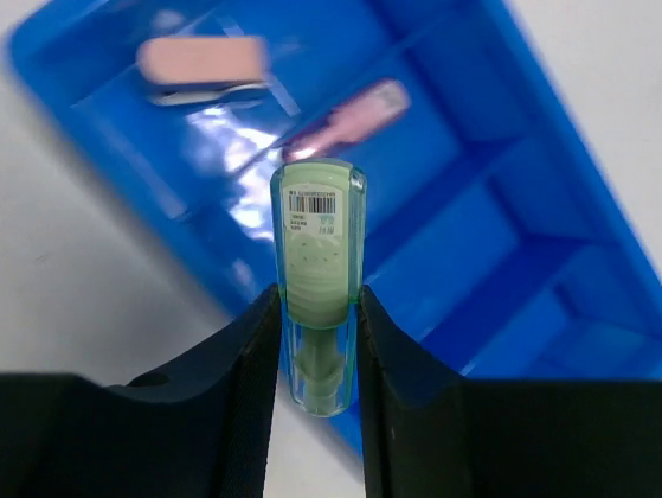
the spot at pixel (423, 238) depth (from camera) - 12 inches.
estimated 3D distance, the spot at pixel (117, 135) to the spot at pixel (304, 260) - 7 inches.
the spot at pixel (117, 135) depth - 10 inches.
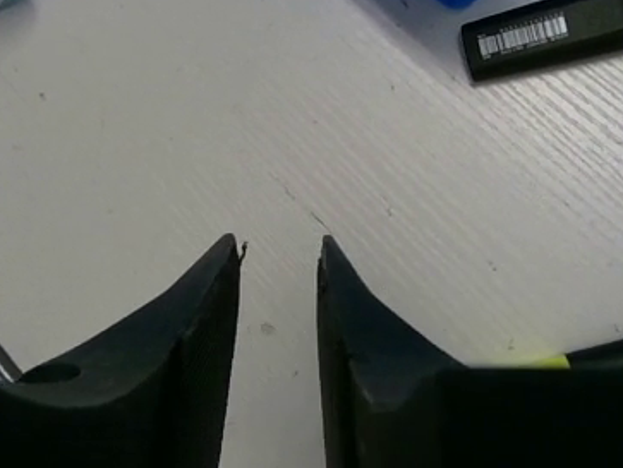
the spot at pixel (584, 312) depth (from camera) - 10 inches.
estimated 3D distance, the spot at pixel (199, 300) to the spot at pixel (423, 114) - 7 inches.
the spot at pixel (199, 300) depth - 4 inches.
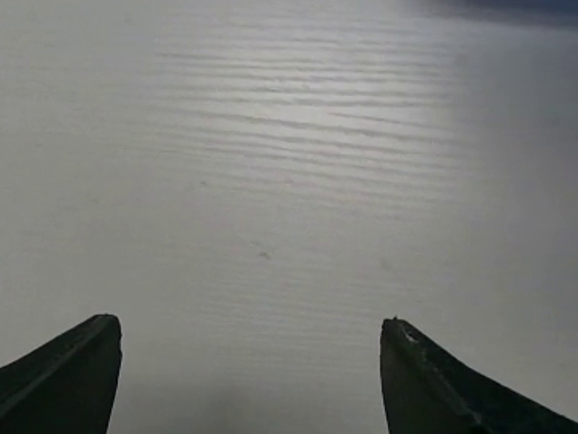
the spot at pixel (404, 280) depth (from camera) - 11 inches.
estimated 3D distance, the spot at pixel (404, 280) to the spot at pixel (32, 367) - 8 inches.
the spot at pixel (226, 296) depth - 11 inches.
